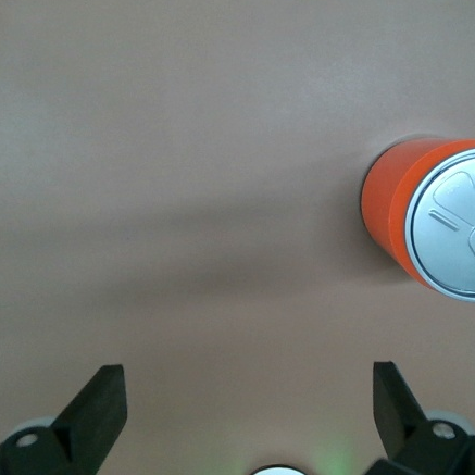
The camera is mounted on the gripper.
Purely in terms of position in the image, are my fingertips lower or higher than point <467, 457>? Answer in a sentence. In the image, the fingertips appear higher than point <467, 457>.
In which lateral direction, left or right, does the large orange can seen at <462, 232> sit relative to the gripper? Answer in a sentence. For alignment with the large orange can seen at <462, 232>, the direction of travel is right.
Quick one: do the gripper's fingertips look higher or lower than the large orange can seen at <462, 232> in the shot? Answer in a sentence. In the shot, the gripper's fingertips appear lower than the large orange can seen at <462, 232>.
